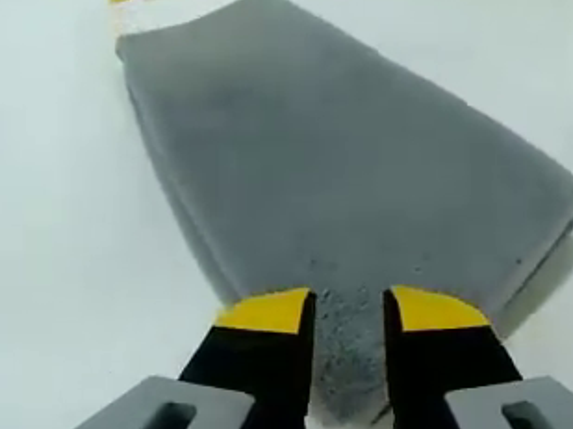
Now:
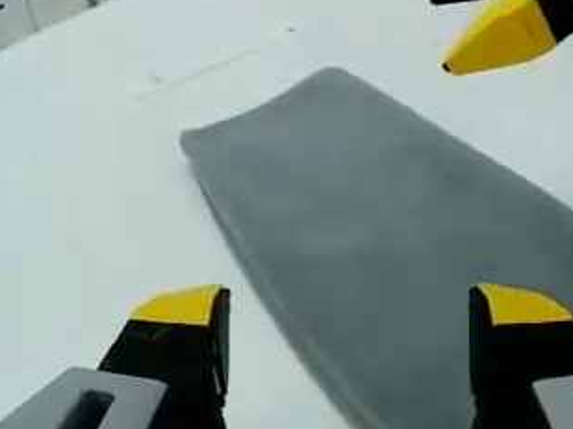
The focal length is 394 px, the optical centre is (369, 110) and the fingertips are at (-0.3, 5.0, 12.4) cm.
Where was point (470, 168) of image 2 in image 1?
[388, 77]
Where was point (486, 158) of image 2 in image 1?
[406, 71]
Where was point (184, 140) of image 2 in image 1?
[119, 46]
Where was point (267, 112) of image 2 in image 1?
[202, 26]
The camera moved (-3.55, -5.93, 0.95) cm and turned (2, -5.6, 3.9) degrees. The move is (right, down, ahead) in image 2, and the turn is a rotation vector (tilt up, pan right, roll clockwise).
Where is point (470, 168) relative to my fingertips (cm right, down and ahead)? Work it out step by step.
Match in image 1: (388, 77)
Lens distortion: small
With the camera's turn undone = (388, 77) rotated by (-2, 5.6, -3.9) degrees = (425, 88)
Parallax in y = 88 − 168 = -80 px
Pixels from centre = 88 − 110 = -22 px
Depth = (focal length × move down − pixels from centre × move ahead) / parallax = (394 × (-5.93) − (-22) × 0.95) / (-80) = (-2336.42 − (-20.9)) / (-80) = -2315.52 / (-80) = 28.9 cm
Right of the camera ≈ 7.7 cm
Down from the camera ≈ 4.3 cm
Offset = (right, down, depth) − fingertips = (7.7, 4.3, 28.9) − (-0.3, 5.0, 12.4) = (8.0, -0.7, 16.5) cm
Between the fingers? no
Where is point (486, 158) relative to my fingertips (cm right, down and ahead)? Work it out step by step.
Match in image 1: (406, 71)
Lens distortion: small
With the camera's turn undone = (406, 71) rotated by (-2, 5.6, -3.9) degrees = (443, 81)
Parallax in y = 81 − 158 = -77 px
Pixels from centre = 81 − 110 = -29 px
Depth = (focal length × move down − pixels from centre × move ahead) / parallax = (394 × (-5.93) − (-29) × 0.95) / (-77) = (-2336.42 − (-27.55)) / (-77) = -2308.87 / (-77) = 30.0 cm
Right of the camera ≈ 9.3 cm
Down from the camera ≈ 3.8 cm
Offset = (right, down, depth) − fingertips = (9.3, 3.8, 30.0) − (-0.3, 5.0, 12.4) = (9.6, -1.2, 17.6) cm
Between the fingers? no
